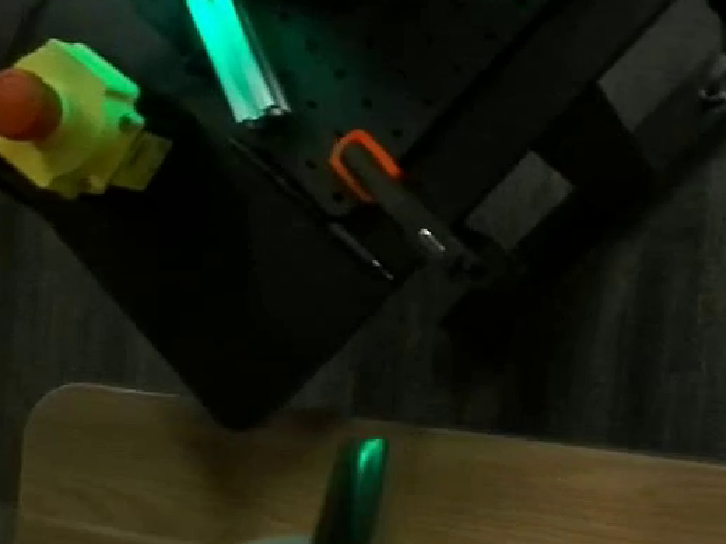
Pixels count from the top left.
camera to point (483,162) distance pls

~0.59 m

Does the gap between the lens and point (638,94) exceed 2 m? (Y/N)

N

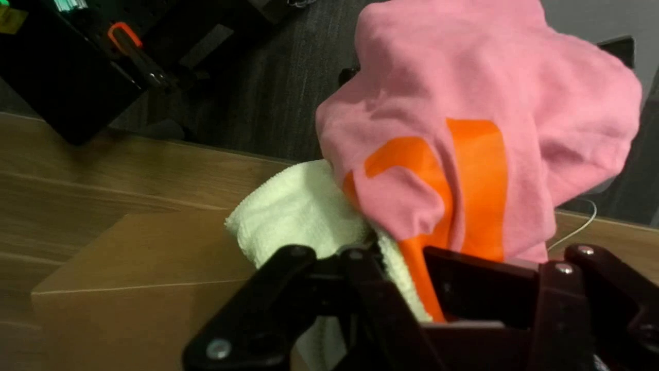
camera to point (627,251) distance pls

~0.77 m

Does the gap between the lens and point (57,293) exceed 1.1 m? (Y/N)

N

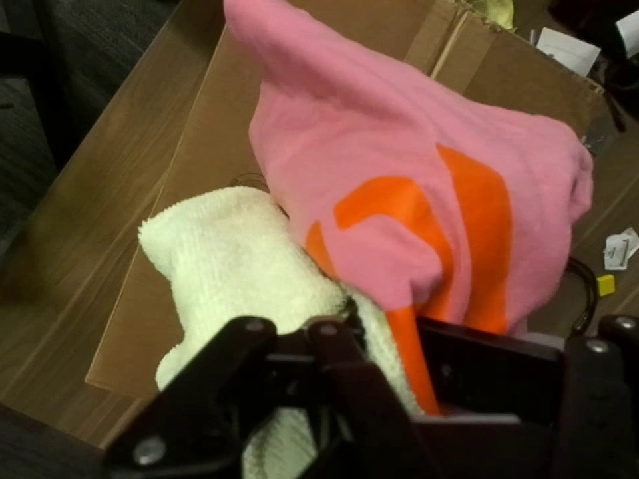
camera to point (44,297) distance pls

~0.67 m

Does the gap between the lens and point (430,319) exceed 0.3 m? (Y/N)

N

